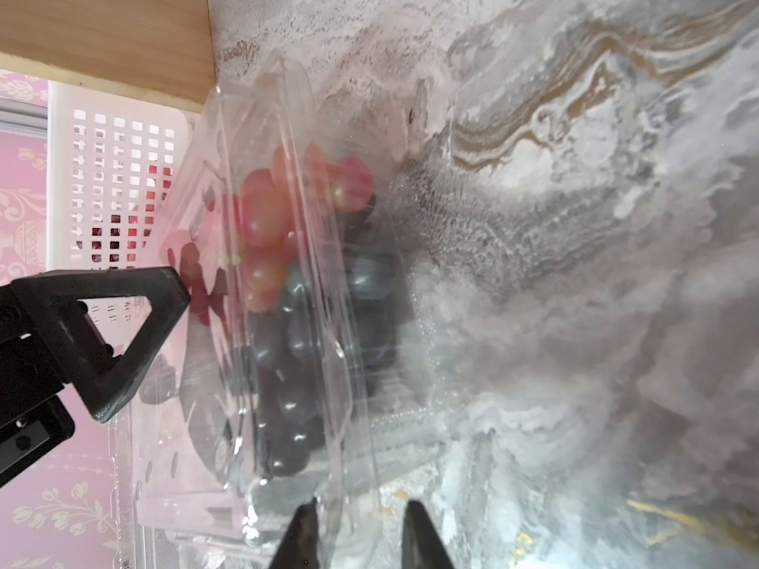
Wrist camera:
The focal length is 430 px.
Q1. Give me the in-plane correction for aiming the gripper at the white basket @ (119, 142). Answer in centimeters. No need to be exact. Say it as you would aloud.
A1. Nineteen centimetres to the left / three centimetres up.

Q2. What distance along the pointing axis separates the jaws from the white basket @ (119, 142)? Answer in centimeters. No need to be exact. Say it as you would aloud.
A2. Twenty-nine centimetres.

